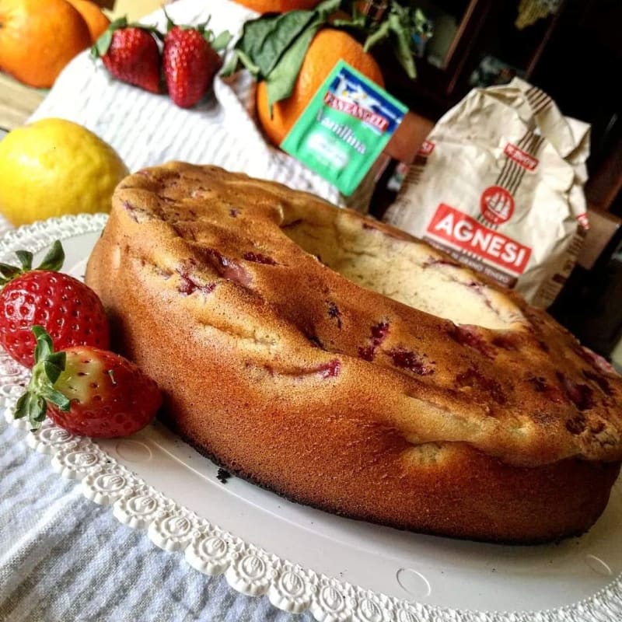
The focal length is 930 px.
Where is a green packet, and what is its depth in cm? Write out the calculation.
Position in the image: (344, 127)
Opposite edges: (318, 172), (372, 82)
Size in the image = sqrt((372 - 318)^2 + (172 - 82)^2) = 105 px
True size: about 6.0 cm
Depth = focal length * true size / size in the image = 930 * 6.0 / 105 = 53.1 cm
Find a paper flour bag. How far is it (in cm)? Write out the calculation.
Position in the image: (501, 189)
Opposite edges: (478, 89), (534, 304)
Size in the image = sqrt((534 - 478)^2 + (304 - 89)^2) = 222 px
True size: about 13.6 cm
Depth = focal length * true size / size in the image = 930 * 13.6 / 222 = 57.0 cm
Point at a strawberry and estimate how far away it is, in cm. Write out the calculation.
Position in the image: (88, 391)
Opposite edges: (32, 379), (159, 407)
Size in the image = sqrt((159 - 32)^2 + (407 - 379)^2) = 130 px
True size: about 4.5 cm
Depth = focal length * true size / size in the image = 930 * 4.5 / 130 = 32.2 cm
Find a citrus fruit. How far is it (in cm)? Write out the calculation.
Position in the image: (312, 79)
Opposite edges: (261, 126), (358, 42)
Size in the image = sqrt((358 - 261)^2 + (126 - 42)^2) = 128 px
True size: about 7.4 cm
Depth = focal length * true size / size in the image = 930 * 7.4 / 128 = 53.8 cm
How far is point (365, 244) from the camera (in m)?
0.435
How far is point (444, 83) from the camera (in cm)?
68.2
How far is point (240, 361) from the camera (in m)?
0.339
